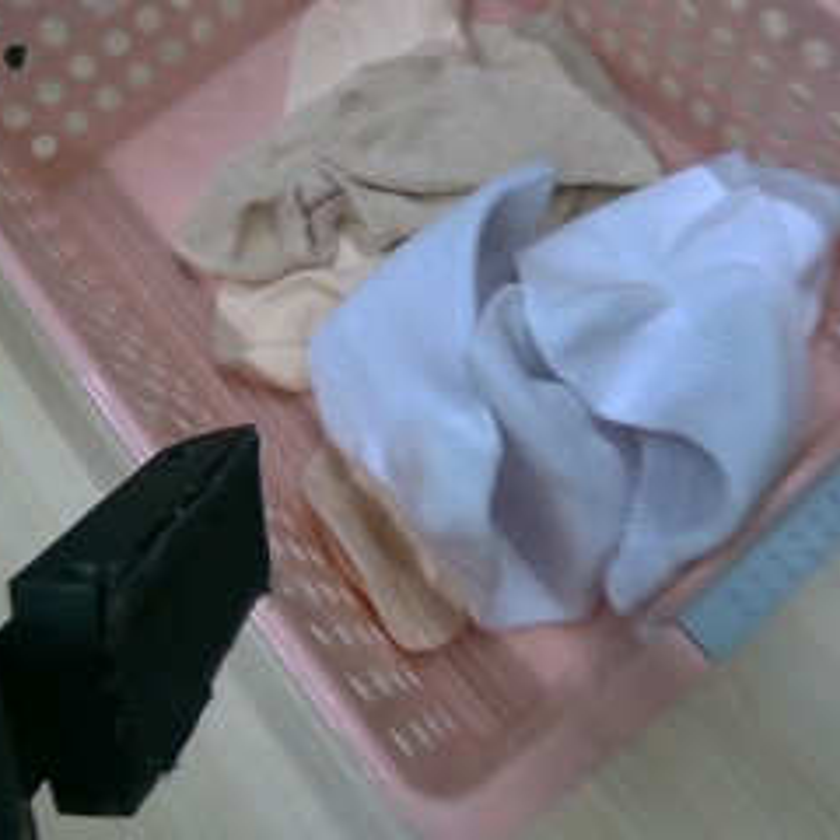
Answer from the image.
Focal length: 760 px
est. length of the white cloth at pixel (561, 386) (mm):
161
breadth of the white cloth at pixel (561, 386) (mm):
111
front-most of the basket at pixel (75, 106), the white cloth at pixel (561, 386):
white cloth
